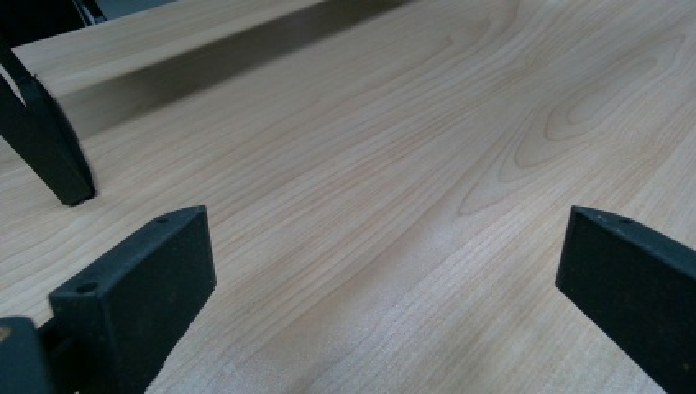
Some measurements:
**Question:** How much distance separates the camera from the wooden table located at <394, 164>?
Options: 51.4 centimetres | 25.9 centimetres | 13.0 centimetres
**Answer:** 13.0 centimetres

**Question:** How far does the spot at <283, 297> lie from the point of view of this shot?
Options: 5.1 centimetres | 9.6 centimetres | 2.8 centimetres | 17.8 centimetres
**Answer:** 9.6 centimetres

**Question:** Tell me the distance from the camera to the spot at <304, 160>.
Options: 13.5 centimetres | 20.3 centimetres
**Answer:** 13.5 centimetres

**Question:** Tell me the distance from the viewpoint to the spot at <299, 242>.
Options: 10.9 centimetres | 20.6 centimetres
**Answer:** 10.9 centimetres

**Question:** what is distance of the spot at <583, 68> to the camera
Options: 32.8 centimetres | 17.1 centimetres
**Answer:** 17.1 centimetres

